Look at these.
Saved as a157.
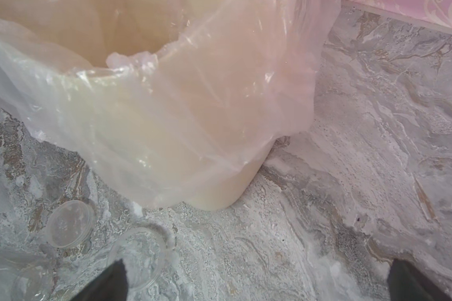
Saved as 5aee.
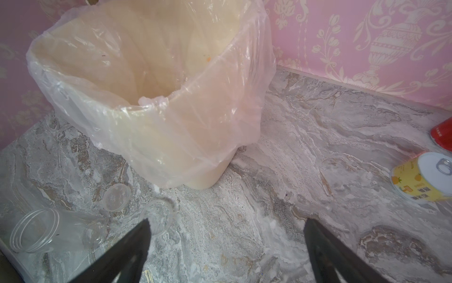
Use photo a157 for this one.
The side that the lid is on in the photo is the left.
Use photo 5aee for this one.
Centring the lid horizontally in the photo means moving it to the right.
